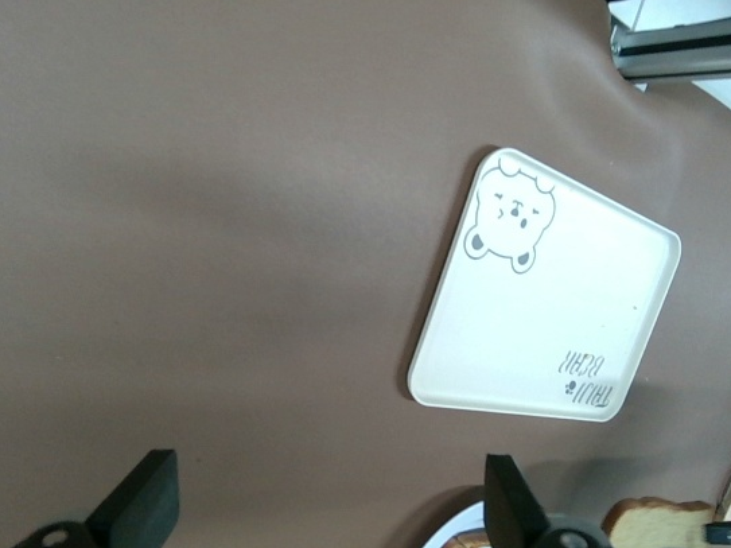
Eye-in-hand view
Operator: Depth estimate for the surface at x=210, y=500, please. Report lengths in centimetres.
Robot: 44.2
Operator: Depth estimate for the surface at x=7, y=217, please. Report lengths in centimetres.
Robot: 32.5
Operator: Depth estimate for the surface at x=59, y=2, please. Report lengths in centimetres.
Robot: 31.3
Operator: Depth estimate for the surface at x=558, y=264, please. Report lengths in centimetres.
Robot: 58.5
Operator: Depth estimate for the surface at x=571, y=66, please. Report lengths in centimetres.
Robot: 51.8
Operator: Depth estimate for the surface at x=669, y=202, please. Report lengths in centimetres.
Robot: 66.5
